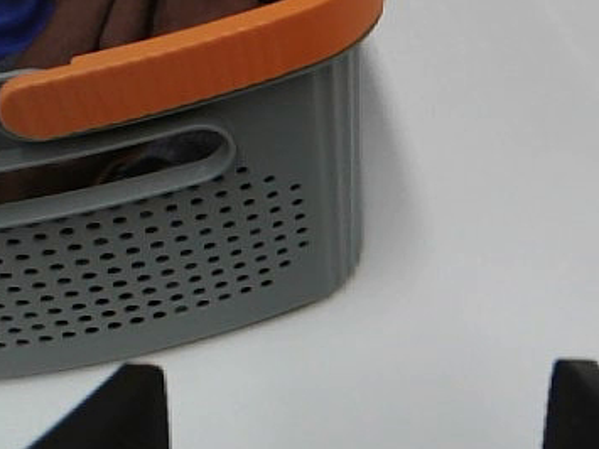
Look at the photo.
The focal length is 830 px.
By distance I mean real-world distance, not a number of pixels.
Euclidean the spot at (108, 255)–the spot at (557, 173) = 26.9 centimetres
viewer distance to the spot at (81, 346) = 40.4 centimetres
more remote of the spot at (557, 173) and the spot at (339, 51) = the spot at (557, 173)
